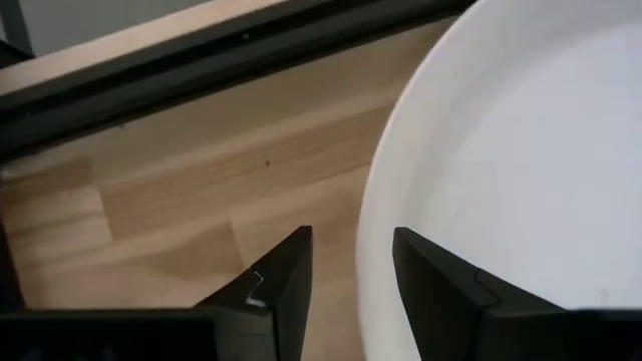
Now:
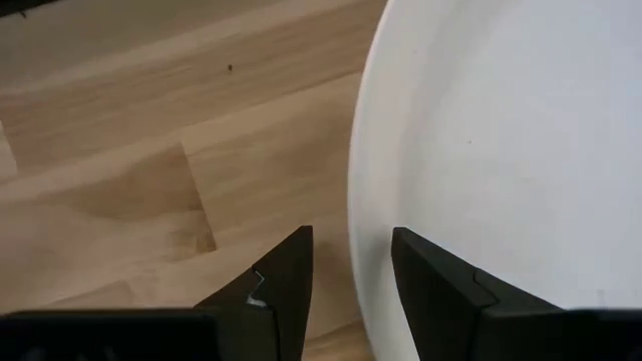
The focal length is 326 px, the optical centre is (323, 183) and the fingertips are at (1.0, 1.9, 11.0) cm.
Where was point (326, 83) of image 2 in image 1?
[340, 175]
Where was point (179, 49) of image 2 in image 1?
[230, 148]
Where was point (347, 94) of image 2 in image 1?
[357, 182]
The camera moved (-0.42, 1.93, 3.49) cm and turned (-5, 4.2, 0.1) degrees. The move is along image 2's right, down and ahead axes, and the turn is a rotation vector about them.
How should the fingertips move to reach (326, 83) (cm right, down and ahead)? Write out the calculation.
In image 1: (340, 175)
Lens distortion: small
Without the rotation = (340, 175) rotated by (5, -4.2, -0.1) degrees = (316, 146)
Disparity in y = 146 - 83 = 63 px
Pixels from centre = 146 - 183 = -37 px
Depth = (focal length * move down - pixels from centre * move ahead) / disparity = (326 * 1.93 - (-37) * 3.49) / 63 = (629.18 - (-129.13)) / 63 = 758.31 / 63 = 12.0 cm
Right of the camera = (x - centre x) * depth / focal length = (326 - 323) * 12.0 / 326 = 0.1 cm
Down from the camera = (y - centre y) * depth / focal length = (83 - 183) * 12.0 / 326 = -3.7 cm
Offset = (right, down, depth) - fingertips = (0.1, -3.7, 12.0) - (1.0, 1.9, 11.0) = (-0.9, -5.6, 1.0) cm
Is that point where the fingertips would close? no
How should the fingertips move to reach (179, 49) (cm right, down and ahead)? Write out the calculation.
In image 1: (230, 148)
Lens distortion: small
Without the rotation = (230, 148) rotated by (5, -4.2, -0.1) degrees = (202, 118)
Disparity in y = 118 - 49 = 69 px
Pixels from centre = 118 - 183 = -65 px
Depth = (focal length * move down - pixels from centre * move ahead) / disparity = (326 * 1.93 - (-65) * 3.49) / 69 = (629.18 - (-226.85)) / 69 = 856.03 / 69 = 12.4 cm
Right of the camera ≈ -5.6 cm
Down from the camera ≈ -5.2 cm
Offset = (right, down, depth) - fingertips = (-5.6, -5.2, 12.4) - (1.0, 1.9, 11.0) = (-6.6, -7.1, 1.4) cm
Is that point where the fingertips would close? no
